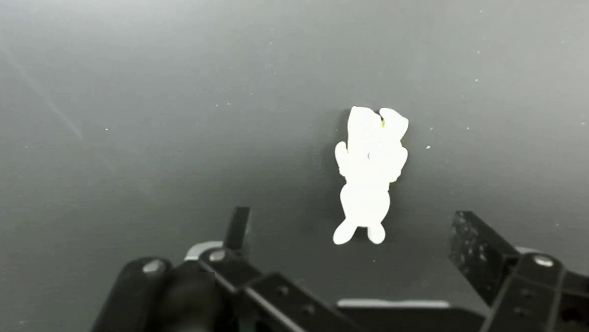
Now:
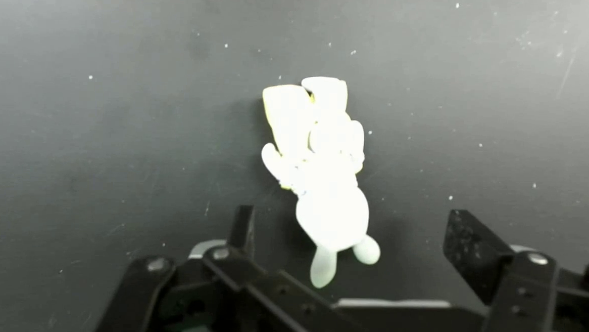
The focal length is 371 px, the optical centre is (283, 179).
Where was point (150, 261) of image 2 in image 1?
on the gripper
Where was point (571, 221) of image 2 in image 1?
out of view
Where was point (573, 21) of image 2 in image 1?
out of view
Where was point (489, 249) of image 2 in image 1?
on the gripper
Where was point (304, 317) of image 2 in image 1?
on the gripper
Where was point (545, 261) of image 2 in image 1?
on the gripper
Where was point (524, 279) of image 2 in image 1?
on the gripper
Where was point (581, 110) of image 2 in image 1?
out of view
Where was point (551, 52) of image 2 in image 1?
out of view
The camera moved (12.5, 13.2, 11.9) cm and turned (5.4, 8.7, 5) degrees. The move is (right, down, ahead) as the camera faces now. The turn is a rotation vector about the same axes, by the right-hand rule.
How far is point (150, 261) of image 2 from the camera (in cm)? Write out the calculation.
In image 1: it moves with the camera, so can't triangulate
Depth by eye ≈ 10.8 cm
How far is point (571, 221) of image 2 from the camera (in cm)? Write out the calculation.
In image 1: out of view, so can't triangulate
Depth by eye ≈ 20.2 cm
